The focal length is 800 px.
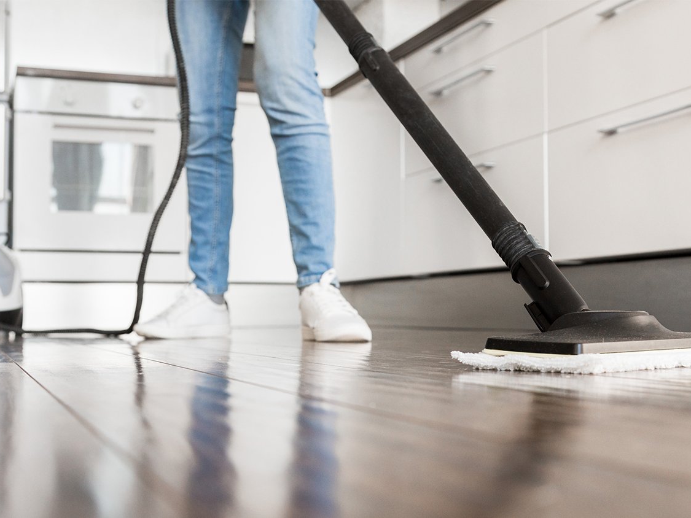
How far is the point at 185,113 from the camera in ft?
4.99

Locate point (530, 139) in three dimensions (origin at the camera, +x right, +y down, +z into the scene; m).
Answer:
(0.47, -0.31, 2.02)

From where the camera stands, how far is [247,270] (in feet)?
9.93

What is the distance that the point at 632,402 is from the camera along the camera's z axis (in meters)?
0.42

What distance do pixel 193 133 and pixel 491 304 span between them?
96 cm

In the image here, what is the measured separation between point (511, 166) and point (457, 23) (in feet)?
1.61

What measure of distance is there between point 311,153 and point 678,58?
773 millimetres

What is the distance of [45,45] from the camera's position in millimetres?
3575

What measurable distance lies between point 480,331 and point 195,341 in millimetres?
865

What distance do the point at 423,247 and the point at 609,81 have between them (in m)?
0.88

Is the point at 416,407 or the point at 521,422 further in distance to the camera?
the point at 416,407

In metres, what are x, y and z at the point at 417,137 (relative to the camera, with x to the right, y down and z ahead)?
(0.09, -0.14, 0.95)

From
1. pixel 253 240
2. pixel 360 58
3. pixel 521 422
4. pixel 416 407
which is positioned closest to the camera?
pixel 521 422

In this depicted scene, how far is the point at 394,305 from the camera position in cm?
273

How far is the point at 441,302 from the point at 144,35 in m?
2.07

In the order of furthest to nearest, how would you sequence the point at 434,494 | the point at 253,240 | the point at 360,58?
the point at 253,240
the point at 360,58
the point at 434,494

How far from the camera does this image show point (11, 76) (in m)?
3.30

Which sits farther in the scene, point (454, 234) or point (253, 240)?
point (253, 240)

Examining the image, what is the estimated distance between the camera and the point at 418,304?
2575 millimetres

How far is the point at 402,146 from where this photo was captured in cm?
262

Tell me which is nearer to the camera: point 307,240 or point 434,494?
point 434,494

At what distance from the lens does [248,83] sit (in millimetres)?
3091

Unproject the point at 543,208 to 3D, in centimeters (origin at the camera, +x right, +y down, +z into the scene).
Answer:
(49, -12, 198)
